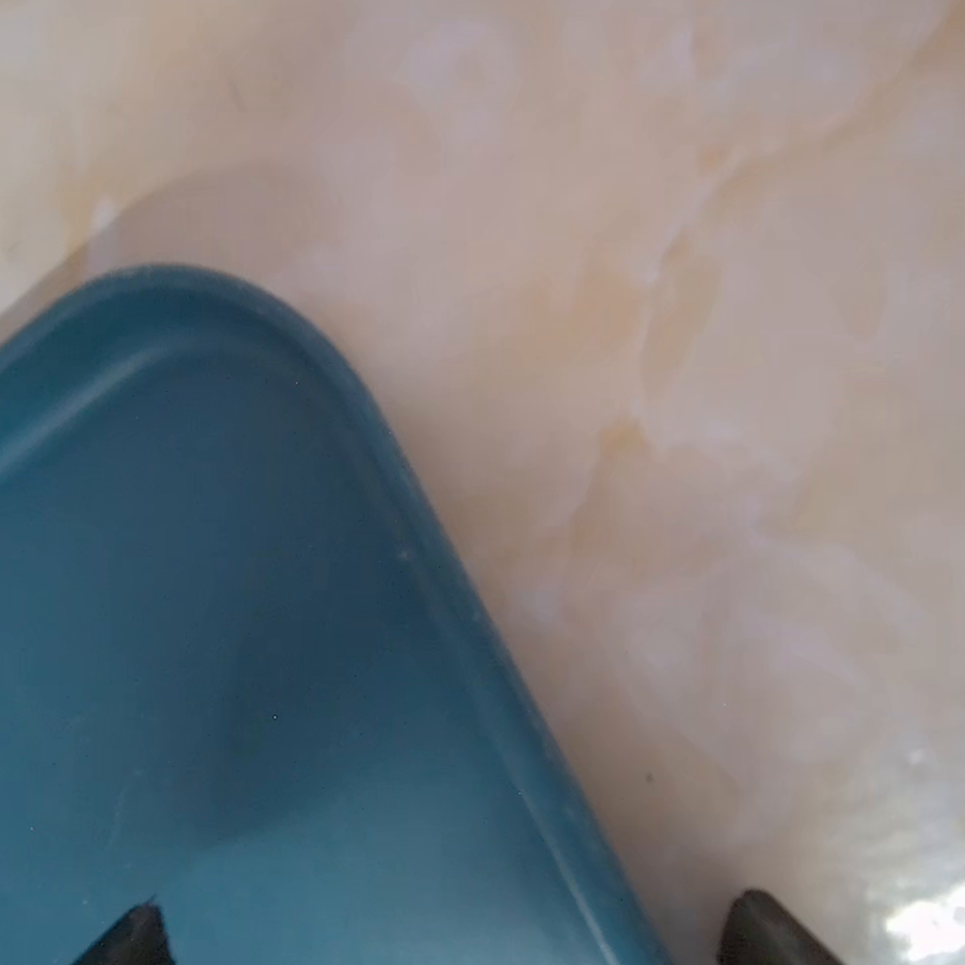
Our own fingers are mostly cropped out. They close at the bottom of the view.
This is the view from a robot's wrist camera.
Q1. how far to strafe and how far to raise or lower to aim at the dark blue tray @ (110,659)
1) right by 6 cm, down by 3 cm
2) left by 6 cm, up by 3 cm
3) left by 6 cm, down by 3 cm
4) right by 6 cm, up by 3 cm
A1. 2

